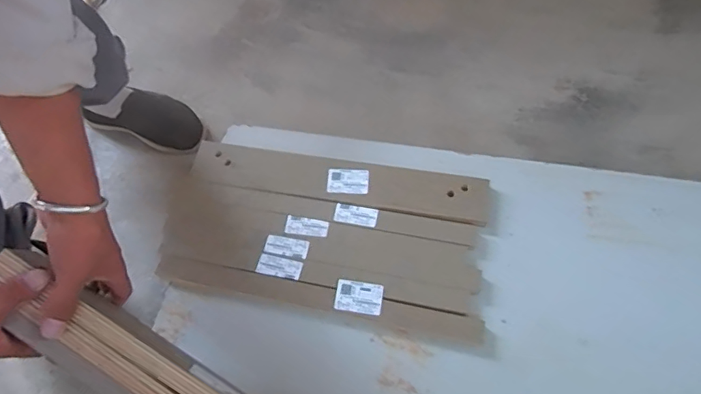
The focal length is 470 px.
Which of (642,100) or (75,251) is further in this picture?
(642,100)

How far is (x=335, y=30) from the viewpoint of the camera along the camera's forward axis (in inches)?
39.05

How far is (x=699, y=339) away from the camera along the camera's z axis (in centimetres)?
58.3

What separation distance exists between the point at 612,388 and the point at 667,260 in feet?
0.648

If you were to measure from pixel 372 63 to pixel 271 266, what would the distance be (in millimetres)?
501

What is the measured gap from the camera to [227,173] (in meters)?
0.710

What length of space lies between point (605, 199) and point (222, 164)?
565 mm

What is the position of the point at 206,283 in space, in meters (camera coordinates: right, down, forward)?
(-0.197, 0.119, 0.642)

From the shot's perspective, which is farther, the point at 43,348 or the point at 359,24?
the point at 359,24

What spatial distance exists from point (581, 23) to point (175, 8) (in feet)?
2.905

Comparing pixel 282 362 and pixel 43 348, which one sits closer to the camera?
pixel 43 348

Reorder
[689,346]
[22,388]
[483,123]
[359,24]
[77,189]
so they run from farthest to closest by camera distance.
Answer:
[359,24] > [483,123] > [22,388] > [689,346] > [77,189]

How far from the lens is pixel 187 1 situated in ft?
3.529

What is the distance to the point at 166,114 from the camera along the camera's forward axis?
88.8 centimetres

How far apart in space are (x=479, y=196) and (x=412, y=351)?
238mm

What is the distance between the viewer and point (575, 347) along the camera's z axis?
589 millimetres

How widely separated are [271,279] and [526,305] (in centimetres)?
34.0

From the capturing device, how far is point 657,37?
37.17 inches

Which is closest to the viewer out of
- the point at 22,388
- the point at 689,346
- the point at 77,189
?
the point at 77,189

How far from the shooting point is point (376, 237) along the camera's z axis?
2.143 feet

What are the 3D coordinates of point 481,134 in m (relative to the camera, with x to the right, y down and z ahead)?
(0.243, -0.116, 0.872)

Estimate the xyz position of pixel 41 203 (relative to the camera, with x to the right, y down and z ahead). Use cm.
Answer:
(-28.1, 0.6, 42.8)

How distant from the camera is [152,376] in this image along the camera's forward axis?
17.66 inches
